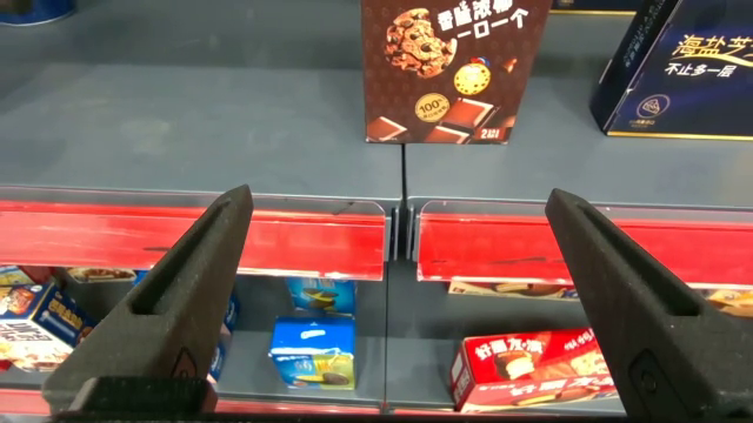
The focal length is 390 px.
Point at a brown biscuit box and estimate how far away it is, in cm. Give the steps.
Location: (453, 69)
Opposite edges: (364, 72), (530, 72)
Size in pixels = 530 - 364 = 166 px
True size ~ 9.3 cm
Depth = focal length * true size / size in pixels = 390 * 9.3 / 166 = 21.8 cm
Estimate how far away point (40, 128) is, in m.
0.265
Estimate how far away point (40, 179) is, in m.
0.234
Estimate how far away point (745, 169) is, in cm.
23.4
